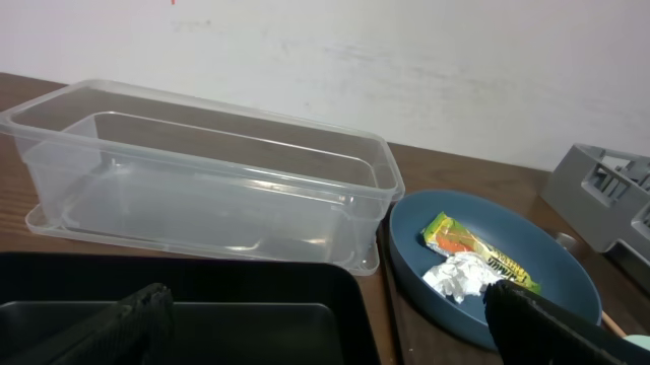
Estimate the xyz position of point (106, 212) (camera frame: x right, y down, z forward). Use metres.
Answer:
(-0.192, 0.025, 0.284)

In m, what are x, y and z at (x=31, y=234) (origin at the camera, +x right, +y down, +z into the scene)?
(-0.259, 0.045, 0.286)

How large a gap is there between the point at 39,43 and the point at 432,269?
2.147 feet

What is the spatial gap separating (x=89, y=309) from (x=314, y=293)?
0.17 metres

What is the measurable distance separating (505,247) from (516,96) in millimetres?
332

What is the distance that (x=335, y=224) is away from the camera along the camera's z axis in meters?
0.29

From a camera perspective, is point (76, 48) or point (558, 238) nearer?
point (558, 238)

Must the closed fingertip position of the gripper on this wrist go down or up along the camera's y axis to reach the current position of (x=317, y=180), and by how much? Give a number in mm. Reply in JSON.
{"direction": "up", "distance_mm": 35}

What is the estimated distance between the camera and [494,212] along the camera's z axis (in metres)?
0.39

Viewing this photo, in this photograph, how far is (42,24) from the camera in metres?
0.50

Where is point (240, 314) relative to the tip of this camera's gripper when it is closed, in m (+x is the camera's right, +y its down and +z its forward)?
(-0.068, 0.071, 0.166)

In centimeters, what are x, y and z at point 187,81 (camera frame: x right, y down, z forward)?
(-23.3, -16.9, 54.5)

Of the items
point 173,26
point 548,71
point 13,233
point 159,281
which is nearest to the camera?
point 159,281

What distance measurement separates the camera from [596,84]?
1.901 ft

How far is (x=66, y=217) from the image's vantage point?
288mm

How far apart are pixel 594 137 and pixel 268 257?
2.215 feet

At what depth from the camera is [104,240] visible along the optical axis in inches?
11.44

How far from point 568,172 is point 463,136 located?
0.18 meters

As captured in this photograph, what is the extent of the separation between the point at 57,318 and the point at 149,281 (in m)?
0.06

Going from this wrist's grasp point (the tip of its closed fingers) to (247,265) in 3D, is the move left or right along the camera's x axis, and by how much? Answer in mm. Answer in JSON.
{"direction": "left", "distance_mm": 62}

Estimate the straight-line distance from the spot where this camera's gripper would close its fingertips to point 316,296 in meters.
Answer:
0.20

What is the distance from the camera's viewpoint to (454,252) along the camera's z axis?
355 mm

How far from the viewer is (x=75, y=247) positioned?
283 mm

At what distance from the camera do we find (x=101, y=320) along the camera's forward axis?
70 mm

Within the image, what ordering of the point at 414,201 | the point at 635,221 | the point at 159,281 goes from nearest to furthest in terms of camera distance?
the point at 159,281
the point at 414,201
the point at 635,221

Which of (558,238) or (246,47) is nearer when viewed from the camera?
(558,238)

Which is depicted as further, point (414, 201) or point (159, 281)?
point (414, 201)
